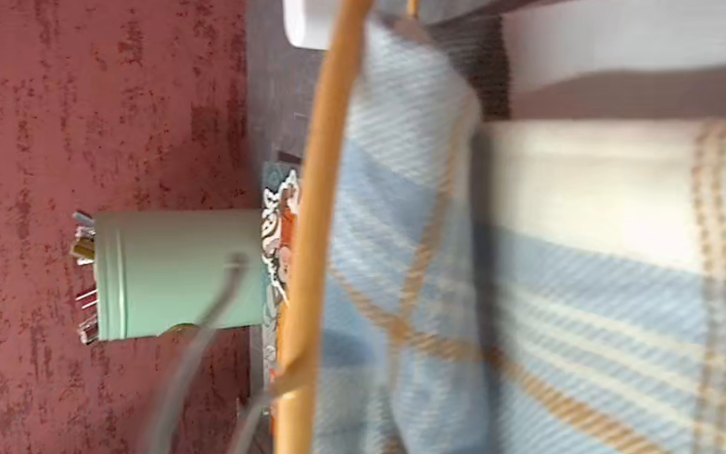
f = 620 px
- measured depth of the surface at (589, 274): 179 mm
- greater camera distance (the surface at (528, 359), the surface at (132, 330)): The surface at (132, 330)
- camera range to the surface at (174, 157): 673 mm
- the surface at (546, 92) distance from viewpoint: 223 mm
- the surface at (132, 330) to the surface at (30, 248) straight line: 188 mm
- the surface at (97, 46) depth (from camera): 628 mm
- depth at the surface at (30, 248): 622 mm
